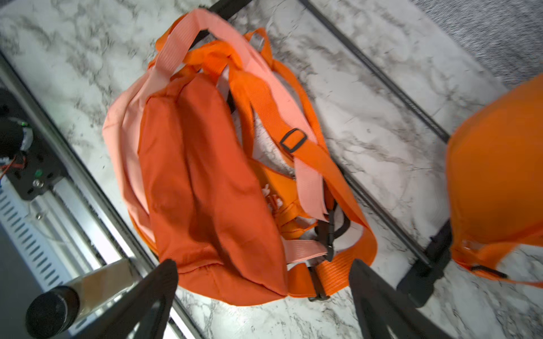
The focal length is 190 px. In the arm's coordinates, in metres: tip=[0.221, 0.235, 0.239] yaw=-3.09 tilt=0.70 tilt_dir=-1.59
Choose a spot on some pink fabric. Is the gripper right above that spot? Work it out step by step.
Pink fabric: pixel (123, 119)
Where the gripper would land: (259, 237)
Offset right in the image ≈ -0.166 m
Offset up in the image ≈ 0.131 m
Image right, in the arm's axes = (cos(yaw), sin(yaw)) = (cos(-3.09), sin(-3.09)) = (-0.999, -0.052)
Image up, in the arm's axes = (-sin(yaw), cos(yaw)) = (0.052, -0.999)
Move = offset right × image right + offset up × image up = -0.166 × (-0.999, -0.052) + 0.131 × (0.052, -0.999) = (0.173, -0.122) m
Target = tip + move = (0.221, 0.235) + (0.173, -0.122) = (0.394, 0.113) m
Distance to move = √(0.173² + (-0.122)²) = 0.212 m
Lined up (within 0.02 m)? 0.212 ≥ 0.02, so no
